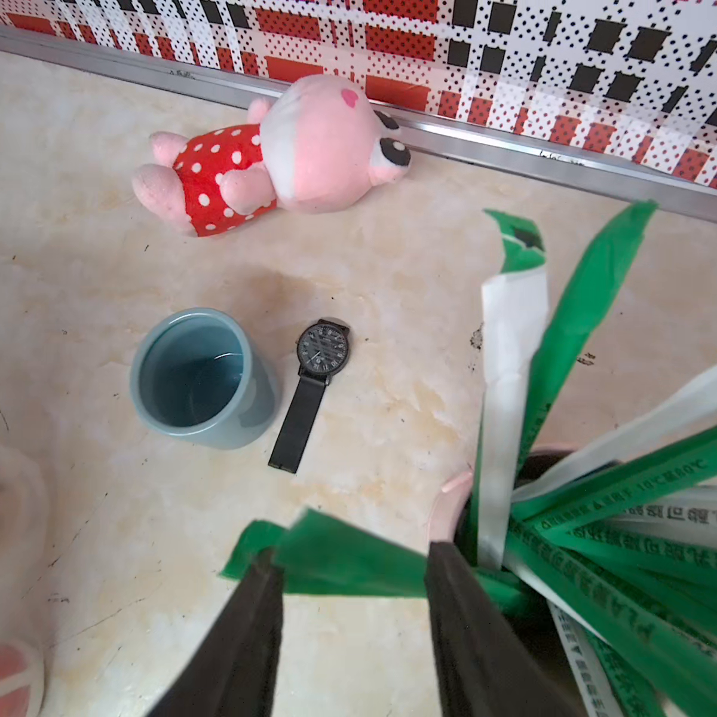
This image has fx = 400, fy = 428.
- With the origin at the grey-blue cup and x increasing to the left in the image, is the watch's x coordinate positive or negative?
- negative
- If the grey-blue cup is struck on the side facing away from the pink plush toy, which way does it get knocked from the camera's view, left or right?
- right
